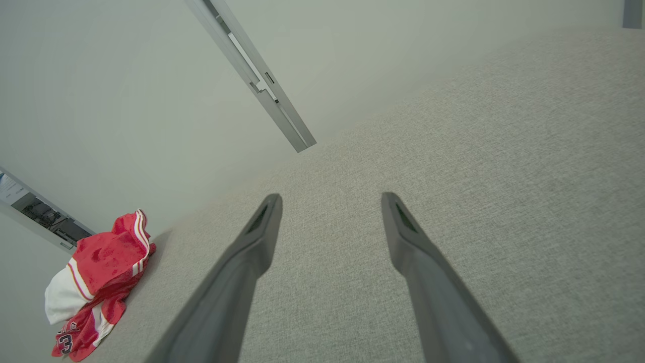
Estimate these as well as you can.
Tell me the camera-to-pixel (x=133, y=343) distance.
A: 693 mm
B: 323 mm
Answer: B
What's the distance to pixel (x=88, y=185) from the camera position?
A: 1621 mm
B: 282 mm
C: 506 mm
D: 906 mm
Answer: D
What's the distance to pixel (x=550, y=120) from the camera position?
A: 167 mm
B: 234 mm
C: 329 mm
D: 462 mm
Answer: B
